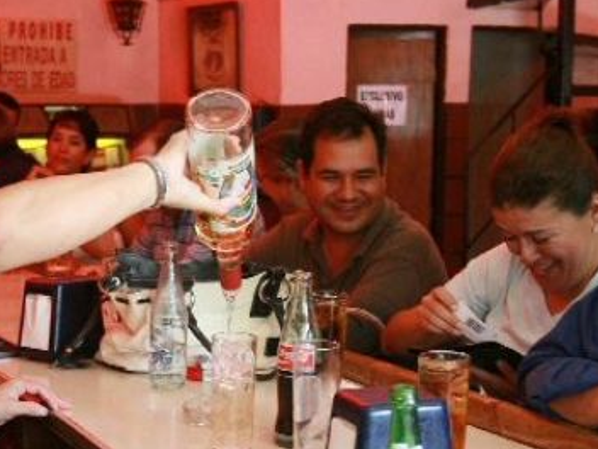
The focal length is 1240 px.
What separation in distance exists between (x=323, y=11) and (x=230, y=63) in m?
0.77

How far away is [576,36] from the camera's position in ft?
25.1

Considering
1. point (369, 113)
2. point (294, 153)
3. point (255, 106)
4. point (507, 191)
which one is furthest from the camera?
point (255, 106)

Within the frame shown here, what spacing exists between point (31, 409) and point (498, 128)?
6.00 m

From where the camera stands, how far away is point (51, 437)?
292 cm

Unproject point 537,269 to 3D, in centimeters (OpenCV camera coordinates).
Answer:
(54, 10, 279)

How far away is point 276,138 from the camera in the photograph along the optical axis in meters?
3.98

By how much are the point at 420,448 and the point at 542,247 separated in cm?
116

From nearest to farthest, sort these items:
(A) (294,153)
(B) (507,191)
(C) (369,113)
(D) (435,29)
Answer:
(B) (507,191) < (C) (369,113) < (A) (294,153) < (D) (435,29)

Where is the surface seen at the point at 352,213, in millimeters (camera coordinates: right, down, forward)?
(143, -29, 3309)

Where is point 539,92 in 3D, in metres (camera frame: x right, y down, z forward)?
(1.59, -0.87, 8.21)

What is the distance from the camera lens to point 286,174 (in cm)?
388

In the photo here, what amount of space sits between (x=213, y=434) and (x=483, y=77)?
611cm

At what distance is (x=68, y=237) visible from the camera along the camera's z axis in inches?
61.4

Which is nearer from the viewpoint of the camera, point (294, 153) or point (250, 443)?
point (250, 443)

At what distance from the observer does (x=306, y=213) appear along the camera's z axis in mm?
3598

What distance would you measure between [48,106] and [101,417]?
19.4 ft

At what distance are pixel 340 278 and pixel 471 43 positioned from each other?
495cm

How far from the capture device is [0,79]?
322 inches

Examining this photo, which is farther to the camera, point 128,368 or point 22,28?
point 22,28

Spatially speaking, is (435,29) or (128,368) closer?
(128,368)

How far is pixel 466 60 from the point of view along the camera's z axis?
314 inches

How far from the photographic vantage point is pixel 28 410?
97.0 inches
